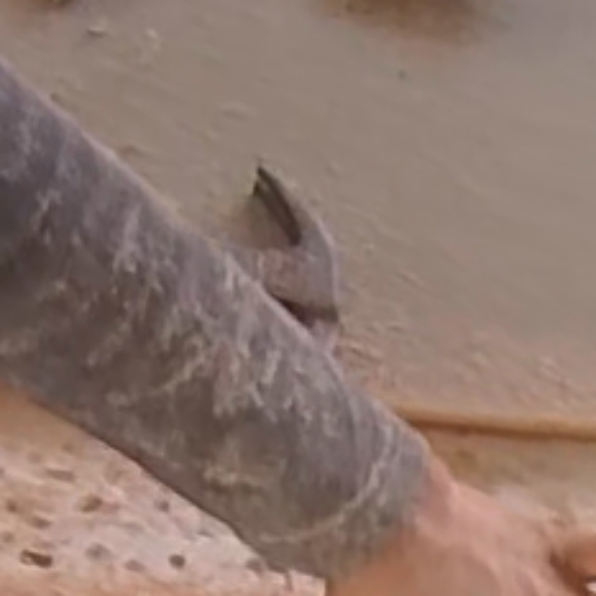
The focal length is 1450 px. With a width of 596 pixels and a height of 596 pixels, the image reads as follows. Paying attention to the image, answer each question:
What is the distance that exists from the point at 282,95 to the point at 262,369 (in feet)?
0.944

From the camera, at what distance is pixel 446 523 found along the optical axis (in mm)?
492

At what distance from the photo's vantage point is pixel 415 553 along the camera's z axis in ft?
1.568

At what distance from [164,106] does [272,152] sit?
0.189 ft

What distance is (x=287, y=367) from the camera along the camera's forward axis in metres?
0.461

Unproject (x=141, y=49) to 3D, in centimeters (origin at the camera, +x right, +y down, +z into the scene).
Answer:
(-7.7, -12.3, 71.3)

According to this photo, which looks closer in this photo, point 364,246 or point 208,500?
point 208,500

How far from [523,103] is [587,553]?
25.8cm

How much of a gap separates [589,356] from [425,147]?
0.129 m

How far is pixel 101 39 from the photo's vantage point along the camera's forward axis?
716mm

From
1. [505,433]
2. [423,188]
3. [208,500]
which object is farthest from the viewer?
[423,188]

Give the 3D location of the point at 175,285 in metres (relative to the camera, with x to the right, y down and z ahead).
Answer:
(-0.036, -0.004, 0.429)

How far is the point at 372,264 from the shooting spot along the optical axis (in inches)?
26.78

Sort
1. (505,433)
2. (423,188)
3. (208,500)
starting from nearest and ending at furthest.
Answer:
1. (208,500)
2. (505,433)
3. (423,188)

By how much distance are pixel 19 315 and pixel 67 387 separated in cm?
3.3

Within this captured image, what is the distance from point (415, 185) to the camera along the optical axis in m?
0.700

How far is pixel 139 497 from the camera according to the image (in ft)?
1.979

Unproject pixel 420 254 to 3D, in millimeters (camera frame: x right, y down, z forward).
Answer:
(57, -21, 685)

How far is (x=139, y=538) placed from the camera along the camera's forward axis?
1.958ft

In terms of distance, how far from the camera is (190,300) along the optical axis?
17.05 inches

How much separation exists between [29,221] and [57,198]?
0.034 ft

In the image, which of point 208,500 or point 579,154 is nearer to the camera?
point 208,500
